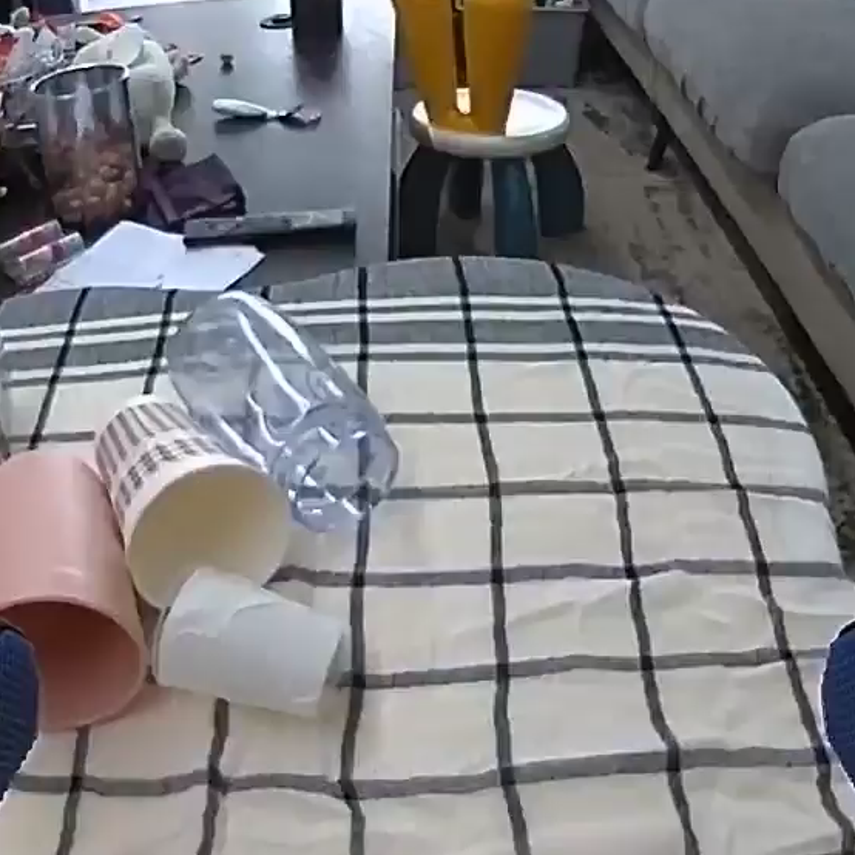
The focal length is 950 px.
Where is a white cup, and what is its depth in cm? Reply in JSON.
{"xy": [196, 506], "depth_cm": 36.4}
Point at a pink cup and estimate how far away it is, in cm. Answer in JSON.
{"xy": [42, 542], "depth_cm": 33.0}
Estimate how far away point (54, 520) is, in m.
0.344
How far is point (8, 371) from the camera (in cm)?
53.0
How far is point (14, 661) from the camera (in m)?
0.099
